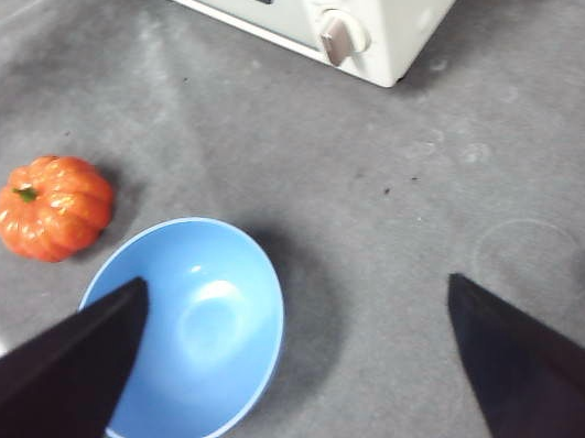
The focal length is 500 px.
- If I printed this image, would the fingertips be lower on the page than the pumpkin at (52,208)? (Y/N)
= Y.
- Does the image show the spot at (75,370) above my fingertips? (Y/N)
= N.
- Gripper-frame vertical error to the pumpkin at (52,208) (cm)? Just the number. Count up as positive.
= -8.5
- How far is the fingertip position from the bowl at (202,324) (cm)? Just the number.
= 24.4
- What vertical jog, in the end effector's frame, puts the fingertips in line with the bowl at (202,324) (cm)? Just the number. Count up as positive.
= -15.1
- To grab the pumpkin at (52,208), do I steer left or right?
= left
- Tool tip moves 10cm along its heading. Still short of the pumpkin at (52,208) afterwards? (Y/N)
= Y.
